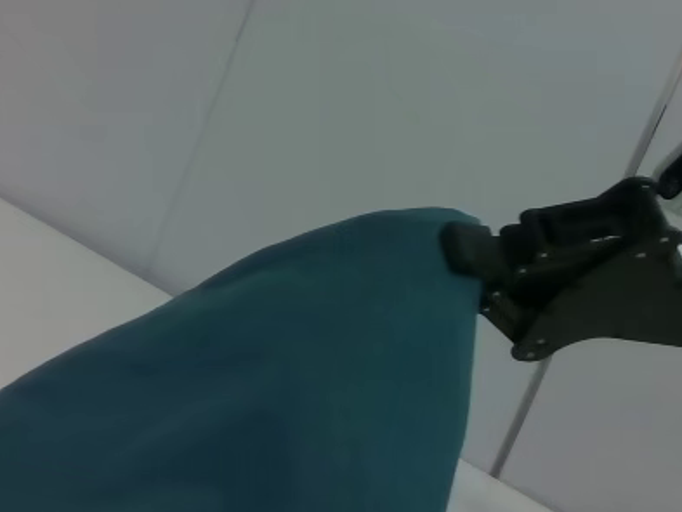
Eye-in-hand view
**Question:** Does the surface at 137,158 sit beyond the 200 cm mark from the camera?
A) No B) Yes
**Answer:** A

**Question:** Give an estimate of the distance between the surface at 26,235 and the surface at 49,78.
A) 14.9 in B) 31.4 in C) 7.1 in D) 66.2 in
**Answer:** C

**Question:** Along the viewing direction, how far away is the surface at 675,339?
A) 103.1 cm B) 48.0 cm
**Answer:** B

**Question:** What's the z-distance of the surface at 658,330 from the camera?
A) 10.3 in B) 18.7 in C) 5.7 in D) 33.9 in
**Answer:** B

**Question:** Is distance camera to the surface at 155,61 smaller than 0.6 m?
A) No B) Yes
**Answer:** A

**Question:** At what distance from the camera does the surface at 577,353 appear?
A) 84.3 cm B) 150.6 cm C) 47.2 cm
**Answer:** A

